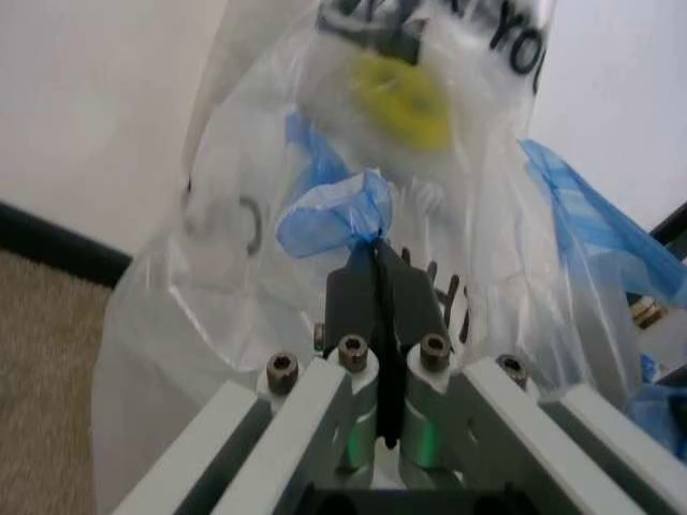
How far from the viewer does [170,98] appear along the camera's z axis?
332 mm

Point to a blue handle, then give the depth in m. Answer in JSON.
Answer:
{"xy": [326, 214], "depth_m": 0.148}

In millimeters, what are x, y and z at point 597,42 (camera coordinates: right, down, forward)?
(274, -174, 370)

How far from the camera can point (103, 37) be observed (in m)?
0.30

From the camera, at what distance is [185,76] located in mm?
324

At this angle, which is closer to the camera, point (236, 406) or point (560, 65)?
point (236, 406)

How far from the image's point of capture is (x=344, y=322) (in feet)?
0.33

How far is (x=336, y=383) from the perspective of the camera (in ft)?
0.25

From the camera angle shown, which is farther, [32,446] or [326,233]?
[32,446]

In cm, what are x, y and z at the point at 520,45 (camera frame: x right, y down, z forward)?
(15.5, -13.9, 30.1)

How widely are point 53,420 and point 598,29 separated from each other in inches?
24.97

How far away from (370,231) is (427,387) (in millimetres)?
66

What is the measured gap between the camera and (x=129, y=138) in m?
0.35

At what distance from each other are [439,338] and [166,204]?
0.38m

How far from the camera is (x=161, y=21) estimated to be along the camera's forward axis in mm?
299

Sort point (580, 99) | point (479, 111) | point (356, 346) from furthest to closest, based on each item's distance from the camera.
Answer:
point (580, 99) > point (479, 111) > point (356, 346)

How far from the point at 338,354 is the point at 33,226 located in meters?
0.45

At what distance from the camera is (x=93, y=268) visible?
0.42 m
